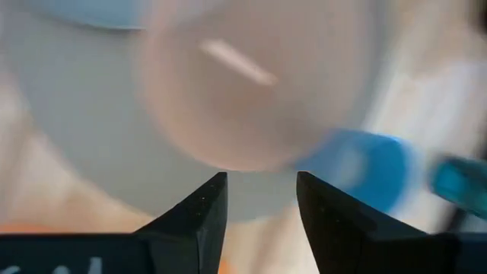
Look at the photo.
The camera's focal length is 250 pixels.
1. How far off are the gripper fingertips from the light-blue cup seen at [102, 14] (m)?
About 0.199 m.
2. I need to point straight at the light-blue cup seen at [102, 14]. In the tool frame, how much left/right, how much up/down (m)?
Left: 0.126 m, then up: 0.081 m.
